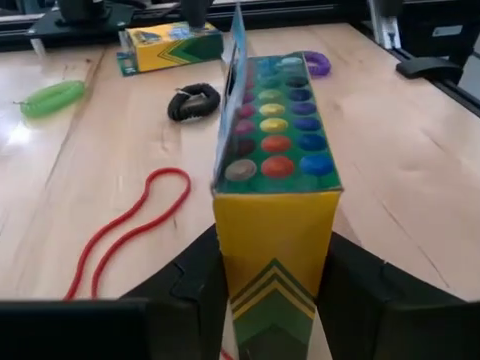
Which way to the black coil from the tool tip, left or right? Answer: left
Compute the distance between the fingertips and the glossy crayon box located at column 278, row 189. Answer: About 4.6 centimetres.
Which direction along the image's vertical axis must the gripper shift to point at the black coil? Answer: Up, toward the black coil.
Please estimate how far the black coil lies ahead of the gripper tips along its pointing axis. Answer: That'd be 17.7 centimetres.
